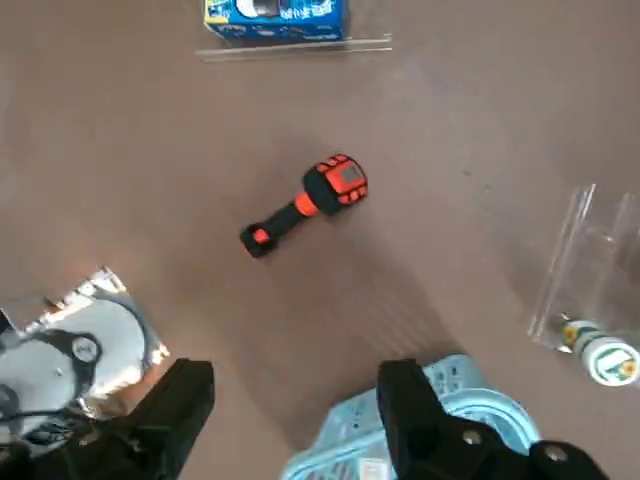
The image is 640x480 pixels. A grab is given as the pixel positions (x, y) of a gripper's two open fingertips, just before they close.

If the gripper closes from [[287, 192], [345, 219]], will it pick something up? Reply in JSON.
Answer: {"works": true}

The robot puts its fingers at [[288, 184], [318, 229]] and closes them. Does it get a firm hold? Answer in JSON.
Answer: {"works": true}

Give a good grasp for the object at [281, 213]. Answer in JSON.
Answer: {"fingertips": [[292, 192], [310, 224]]}

